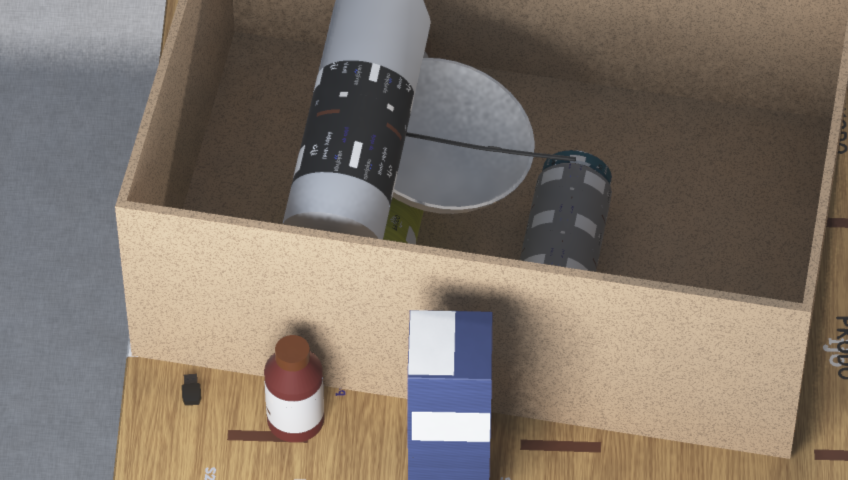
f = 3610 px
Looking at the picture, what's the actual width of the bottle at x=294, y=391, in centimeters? approximately 5 cm
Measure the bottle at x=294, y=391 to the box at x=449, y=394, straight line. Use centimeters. approximately 18 cm
